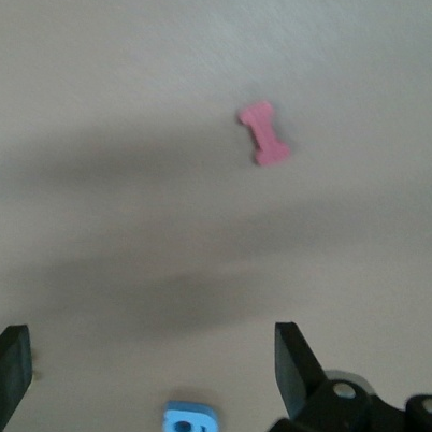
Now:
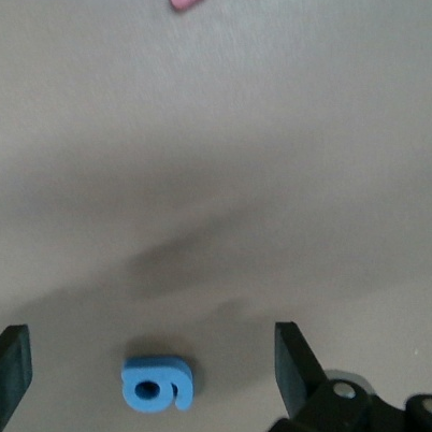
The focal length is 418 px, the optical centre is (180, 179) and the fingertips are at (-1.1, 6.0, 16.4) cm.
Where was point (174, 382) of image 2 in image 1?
[203, 424]
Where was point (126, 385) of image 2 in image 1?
[166, 422]
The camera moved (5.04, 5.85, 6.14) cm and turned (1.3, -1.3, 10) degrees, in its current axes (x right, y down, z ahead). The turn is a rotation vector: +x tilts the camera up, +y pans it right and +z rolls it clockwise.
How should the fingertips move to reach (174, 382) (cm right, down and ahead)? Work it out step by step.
Match in image 1: (203, 424)
Lens distortion: small
Corrected for the turn = (203, 424) rotated by (-1.3, 1.3, -10) degrees = (257, 429)
Parallax in x = 257 − 174 = 83 px
Pixels from centre = 257 − 180 = 77 px
Depth = (focal length × move right − pixels from centre × move ahead) ÷ parallax = (418 × 5.04 − 77 × 6.14) ÷ 83 = (2106.72 − 472.78) ÷ 83 = 1633.94 ÷ 83 = 19.7 cm
Right of the camera = (x − centre x) × depth ÷ focal length = (174 − 180) × 19.7 ÷ 418 = -0.3 cm
Down from the camera = (y − centre y) × depth ÷ focal length = (382 − 179) × 19.7 ÷ 418 = 9.6 cm
Offset = (right, down, depth) − fingertips = (-0.3, 9.6, 19.7) − (-1.1, 6.0, 16.4) = (0.8, 3.6, 3.3) cm
Between the fingers? no
